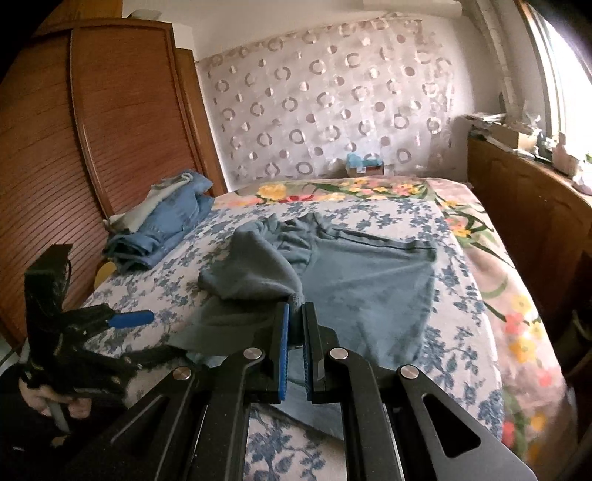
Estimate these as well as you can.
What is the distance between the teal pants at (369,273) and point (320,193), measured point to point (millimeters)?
Just about 1004 millimeters.
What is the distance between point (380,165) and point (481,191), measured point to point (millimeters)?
Just about 870 millimeters.
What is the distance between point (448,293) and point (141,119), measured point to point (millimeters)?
Just about 1275 millimeters.
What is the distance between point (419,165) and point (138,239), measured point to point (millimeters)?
Just about 2016 millimeters.
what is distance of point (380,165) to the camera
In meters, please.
Depth: 1.678 meters.
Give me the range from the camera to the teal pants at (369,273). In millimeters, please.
269 millimeters.
